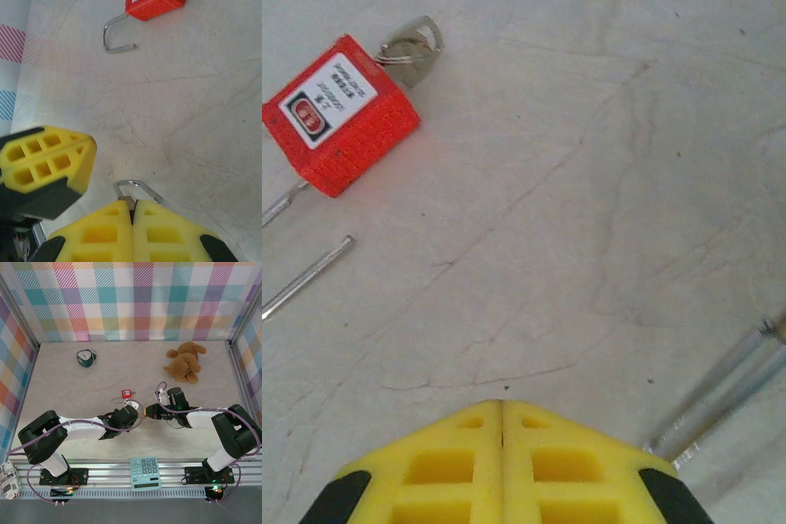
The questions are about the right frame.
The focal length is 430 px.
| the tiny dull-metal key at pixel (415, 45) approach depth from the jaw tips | 4.3 in |
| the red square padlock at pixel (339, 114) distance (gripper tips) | 4.5 in |
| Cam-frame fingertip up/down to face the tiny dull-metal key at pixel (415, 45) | up |
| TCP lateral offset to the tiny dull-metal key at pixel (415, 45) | 1.2 in left |
